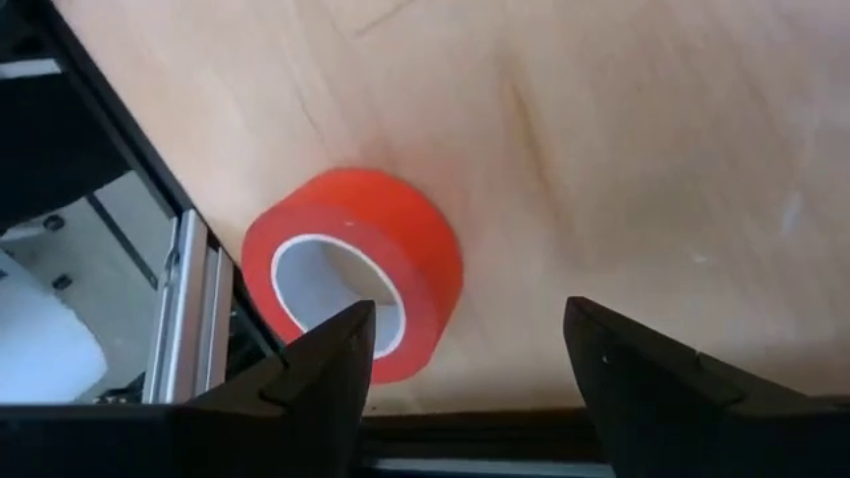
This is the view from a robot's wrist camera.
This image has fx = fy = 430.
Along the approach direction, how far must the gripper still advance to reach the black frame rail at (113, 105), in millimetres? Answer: 51 mm.
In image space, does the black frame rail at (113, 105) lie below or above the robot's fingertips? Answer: Above.
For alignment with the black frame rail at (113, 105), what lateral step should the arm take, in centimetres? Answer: Left: 11.3 cm.
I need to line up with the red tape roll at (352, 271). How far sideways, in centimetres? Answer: Left: 3.4 cm.
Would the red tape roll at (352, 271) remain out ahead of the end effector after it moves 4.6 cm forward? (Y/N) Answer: N.
